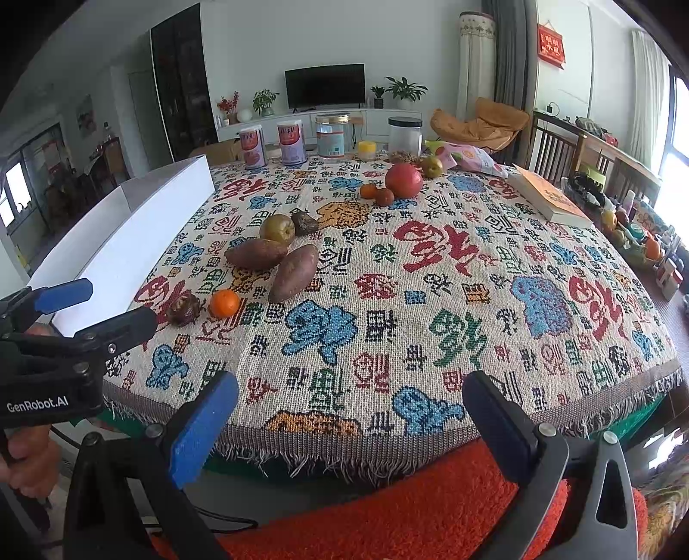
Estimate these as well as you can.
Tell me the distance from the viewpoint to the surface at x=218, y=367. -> 23.0 centimetres
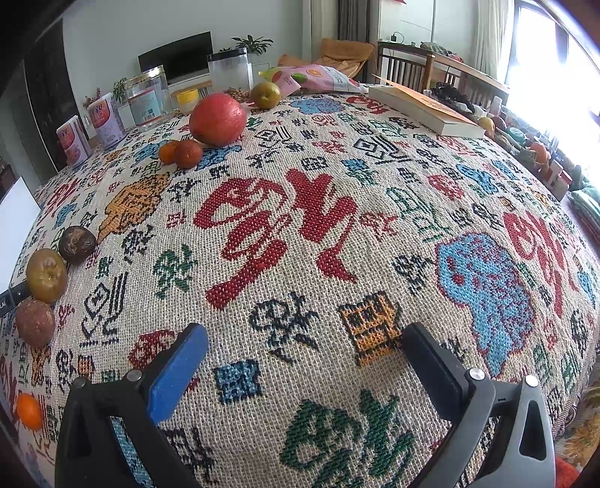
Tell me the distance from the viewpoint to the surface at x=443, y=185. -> 18.6 centimetres
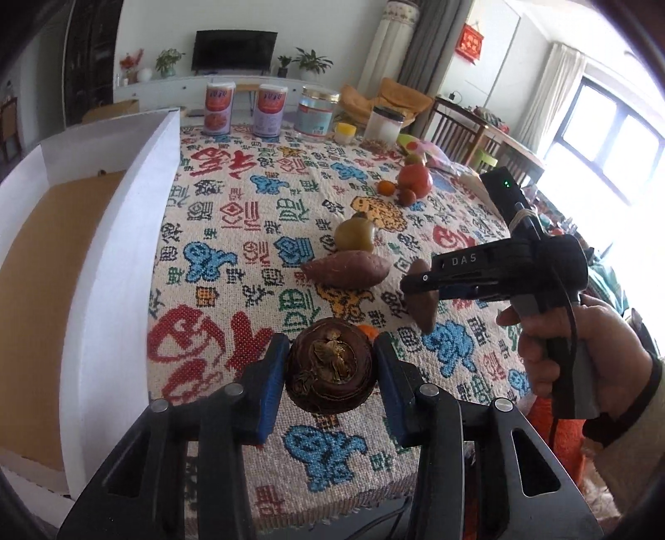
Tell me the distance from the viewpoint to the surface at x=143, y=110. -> 174.9 centimetres
